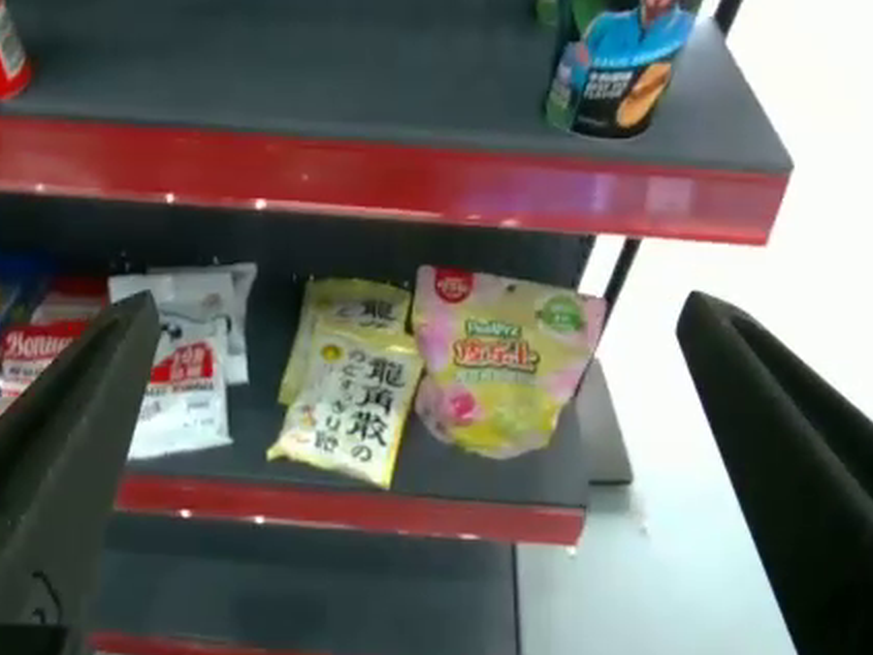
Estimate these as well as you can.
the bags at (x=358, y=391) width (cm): 11.7
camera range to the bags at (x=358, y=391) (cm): 75.0
